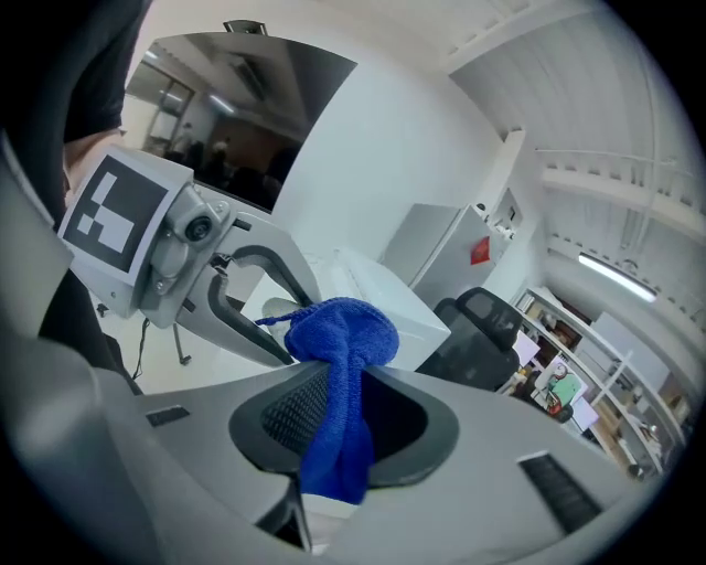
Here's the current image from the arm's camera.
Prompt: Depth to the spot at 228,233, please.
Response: The camera depth at the spot at 228,233 is 10.2 centimeters.

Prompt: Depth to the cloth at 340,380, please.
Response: The camera depth at the cloth at 340,380 is 10.0 centimeters.

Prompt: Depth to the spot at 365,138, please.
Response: The camera depth at the spot at 365,138 is 92.8 centimeters.

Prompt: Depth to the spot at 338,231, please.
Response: The camera depth at the spot at 338,231 is 118.3 centimeters.

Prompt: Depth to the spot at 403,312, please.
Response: The camera depth at the spot at 403,312 is 34.6 centimeters.

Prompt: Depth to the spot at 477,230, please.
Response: The camera depth at the spot at 477,230 is 74.7 centimeters.

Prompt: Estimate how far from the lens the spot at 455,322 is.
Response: The spot at 455,322 is at a depth of 76.3 centimeters.

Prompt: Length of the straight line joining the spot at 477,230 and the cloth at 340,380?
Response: Straight-line distance, the spot at 477,230 to the cloth at 340,380: 100.1 centimeters.

